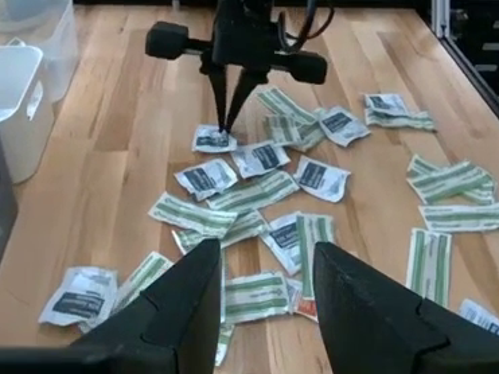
Using the camera's axis convention (x right, y down, z forward), give the vector in cm that goes from the gripper's fingertips to the green-and-white strip packet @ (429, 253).
Answer:
16.4, 3.6, 27.7
